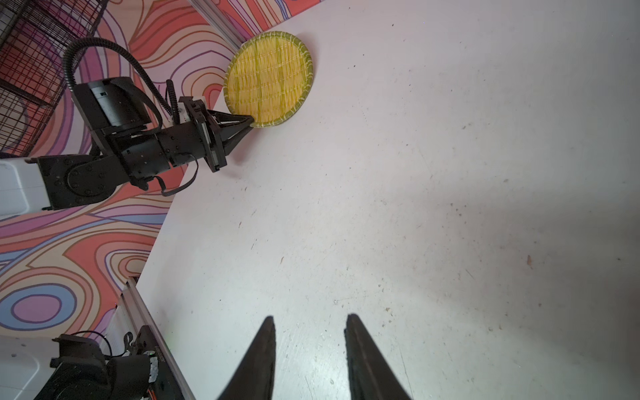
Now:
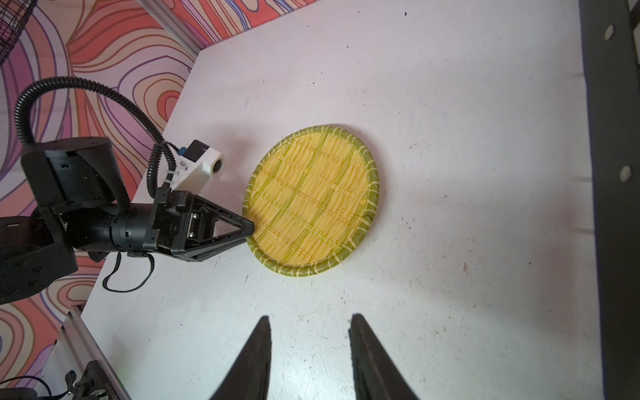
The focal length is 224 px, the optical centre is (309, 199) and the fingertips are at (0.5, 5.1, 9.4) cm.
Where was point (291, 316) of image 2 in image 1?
[325, 300]
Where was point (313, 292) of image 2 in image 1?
[349, 278]
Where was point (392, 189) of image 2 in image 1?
[440, 174]
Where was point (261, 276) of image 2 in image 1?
[296, 259]
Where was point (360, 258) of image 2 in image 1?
[401, 246]
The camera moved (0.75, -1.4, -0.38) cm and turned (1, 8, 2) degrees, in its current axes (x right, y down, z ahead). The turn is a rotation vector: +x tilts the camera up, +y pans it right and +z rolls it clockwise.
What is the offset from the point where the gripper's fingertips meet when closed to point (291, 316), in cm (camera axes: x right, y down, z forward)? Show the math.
Match in image 1: (325, 300)
Lens distortion: small
Corrected for the turn = (325, 300) rotated by (-1, -8, -2) degrees = (297, 305)
Shift in y = 305 - 316 = -11 px
Pixels from centre = 305 - 199 = 106 px
Depth = (focal length * move down - pixels from centre * move ahead) / shift = (224 * (-1.4) - 106 * (-0.38)) / (-11) = (-313.6 - (-40.28)) / (-11) = -273.32 / (-11) = 24.8 cm
Right of the camera: about -2.0 cm
Down from the camera: about 12.1 cm
Offset = (right, down, depth) - fingertips = (-2.0, 12.1, 24.8) - (0.5, 5.1, 9.4) = (-2.5, 7.0, 15.4) cm
Between the fingers? no
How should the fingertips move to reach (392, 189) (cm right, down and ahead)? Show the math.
Match in image 1: (440, 174)
Lens distortion: small
Corrected for the turn = (440, 174) rotated by (-1, -8, -2) degrees = (400, 176)
Shift in y = 176 - 189 = -13 px
Pixels from centre = 176 - 199 = -23 px
Depth = (focal length * move down - pixels from centre * move ahead) / shift = (224 * (-1.4) - (-23) * (-0.38)) / (-13) = (-313.6 - 8.74) / (-13) = -322.34 / (-13) = 24.8 cm
Right of the camera = (x - centre x) * depth / focal length = (392 - 309) * 24.8 / 224 = 9.2 cm
Down from the camera = (y - centre y) * depth / focal length = (189 - 199) * 24.8 / 224 = -1.1 cm
Offset = (right, down, depth) - fingertips = (9.2, -1.1, 24.8) - (0.5, 5.1, 9.4) = (8.7, -6.2, 15.4) cm
Between the fingers? no
